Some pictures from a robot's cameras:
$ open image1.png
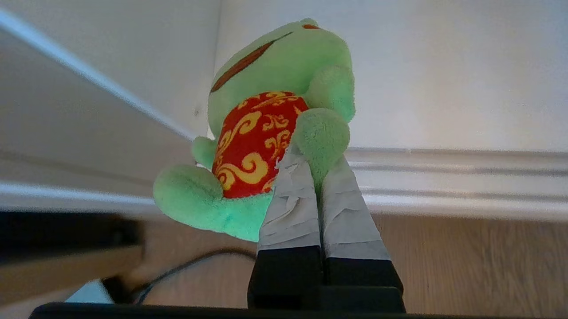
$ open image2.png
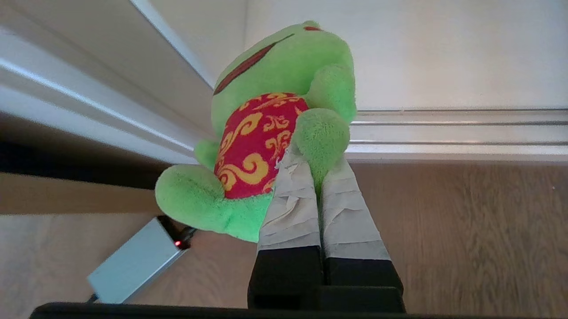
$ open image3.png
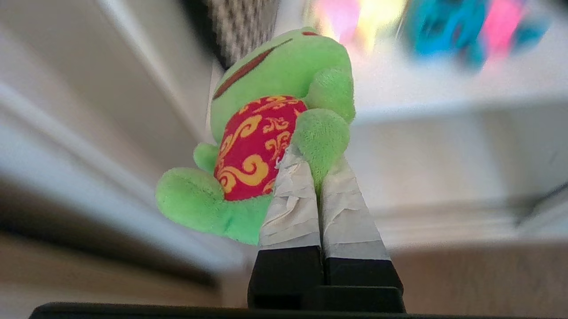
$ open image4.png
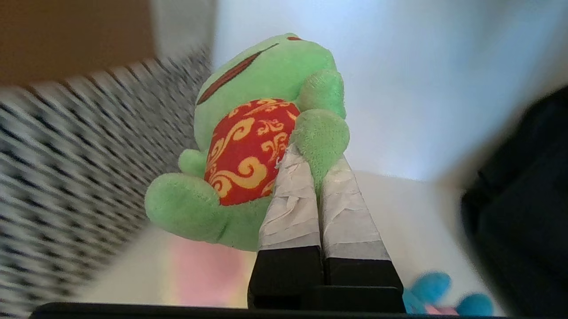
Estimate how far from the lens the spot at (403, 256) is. 45.0 centimetres
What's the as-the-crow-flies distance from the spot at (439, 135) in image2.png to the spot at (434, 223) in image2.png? 18.8 centimetres
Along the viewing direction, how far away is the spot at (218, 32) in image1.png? 47.7 centimetres
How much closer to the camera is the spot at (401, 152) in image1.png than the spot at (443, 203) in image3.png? 30.9 centimetres
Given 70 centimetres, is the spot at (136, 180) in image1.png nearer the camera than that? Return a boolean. true
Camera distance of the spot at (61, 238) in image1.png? 39.7 centimetres
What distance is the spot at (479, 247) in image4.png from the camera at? 44.9 centimetres
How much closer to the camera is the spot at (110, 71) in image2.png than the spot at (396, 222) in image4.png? 22.6 centimetres
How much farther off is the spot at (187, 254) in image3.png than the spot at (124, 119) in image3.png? 31.6 centimetres
